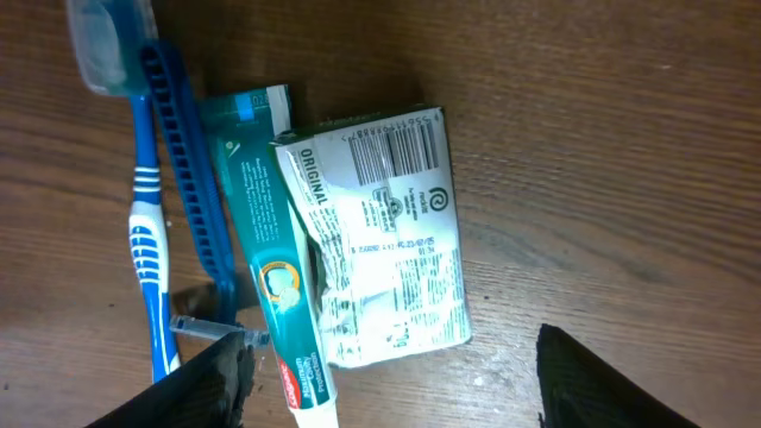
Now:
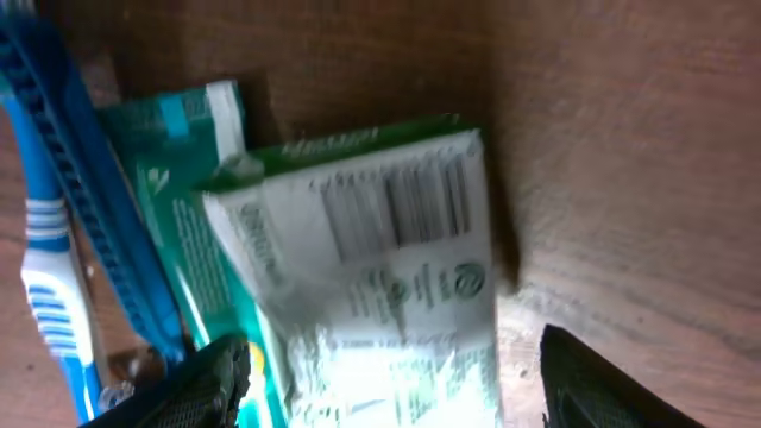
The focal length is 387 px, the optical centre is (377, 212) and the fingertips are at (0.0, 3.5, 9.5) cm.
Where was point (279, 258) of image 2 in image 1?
[323, 184]
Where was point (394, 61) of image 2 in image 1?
[388, 72]
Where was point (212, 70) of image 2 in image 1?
[268, 78]
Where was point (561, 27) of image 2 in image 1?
[493, 50]
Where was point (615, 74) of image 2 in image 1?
[529, 79]
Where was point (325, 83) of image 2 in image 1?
[343, 85]
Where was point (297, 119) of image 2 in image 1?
[324, 109]
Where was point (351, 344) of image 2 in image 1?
[364, 248]
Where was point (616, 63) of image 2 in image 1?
[529, 72]
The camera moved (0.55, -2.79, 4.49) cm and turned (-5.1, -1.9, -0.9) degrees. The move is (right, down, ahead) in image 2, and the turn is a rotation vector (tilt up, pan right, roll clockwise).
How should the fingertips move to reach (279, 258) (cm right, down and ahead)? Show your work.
In image 1: (323, 184)
Lens distortion: small
With the camera's turn undone = (323, 184) rotated by (5.1, 1.9, 0.9) degrees = (336, 148)
Disparity in y = 148 - 258 = -110 px
Pixels from centre = 148 - 212 = -64 px
Depth = (focal length * move down - pixels from centre * move ahead) / disparity = (387 * (-2.79) - (-64) * 4.49) / (-110) = (-1079.73 - (-287.36)) / (-110) = -792.37 / (-110) = 7.2 cm
Right of the camera = (x - centre x) * depth / focal length = (279 - 377) * 7.2 / 387 = -1.8 cm
Down from the camera = (y - centre y) * depth / focal length = (258 - 212) * 7.2 / 387 = 0.9 cm
From the fingertips = (right, down, depth) - fingertips = (-1.8, 0.9, 7.2) - (0.0, 3.5, 9.5) = (-1.8, -2.6, -2.3) cm
Is that point where the fingertips would close? no
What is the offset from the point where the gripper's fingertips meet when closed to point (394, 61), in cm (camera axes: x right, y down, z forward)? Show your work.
In image 1: (388, 72)
Lens distortion: small
With the camera's turn undone = (388, 72) rotated by (5.1, 1.9, 0.9) degrees = (404, 32)
Disparity in y = 32 - 61 = -29 px
Pixels from centre = 32 - 212 = -180 px
Depth = (focal length * move down - pixels from centre * move ahead) / disparity = (387 * (-2.79) - (-180) * 4.49) / (-29) = (-1079.73 - (-808.2)) / (-29) = -271.53 / (-29) = 9.4 cm
Right of the camera = (x - centre x) * depth / focal length = (394 - 377) * 9.4 / 387 = 0.4 cm
Down from the camera = (y - centre y) * depth / focal length = (61 - 212) * 9.4 / 387 = -3.7 cm
From the fingertips = (right, down, depth) - fingertips = (0.4, -3.7, 9.4) - (0.0, 3.5, 9.5) = (0.4, -7.2, -0.1) cm
Is that point where the fingertips would close? no
